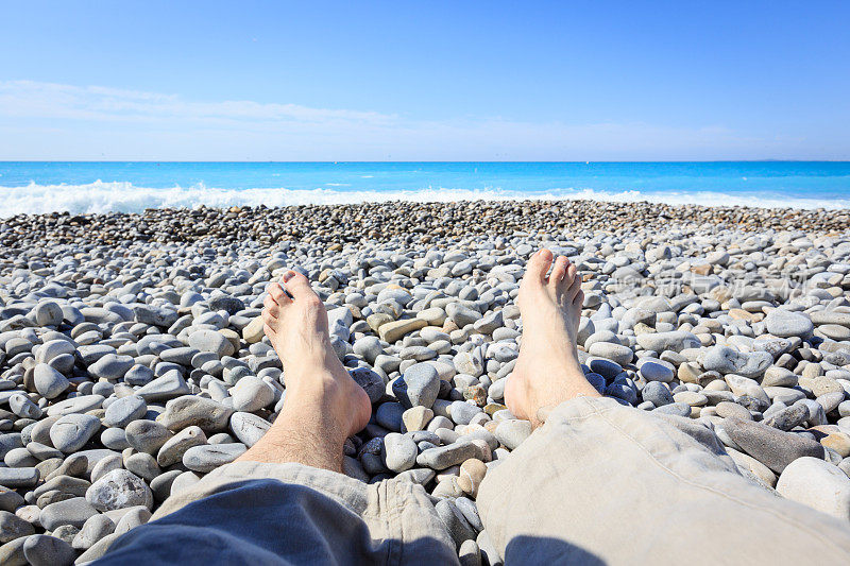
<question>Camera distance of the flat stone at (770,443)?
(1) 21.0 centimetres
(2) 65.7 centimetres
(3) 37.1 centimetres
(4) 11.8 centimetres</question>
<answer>(2)</answer>
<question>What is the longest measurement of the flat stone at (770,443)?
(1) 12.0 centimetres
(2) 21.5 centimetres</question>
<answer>(1)</answer>
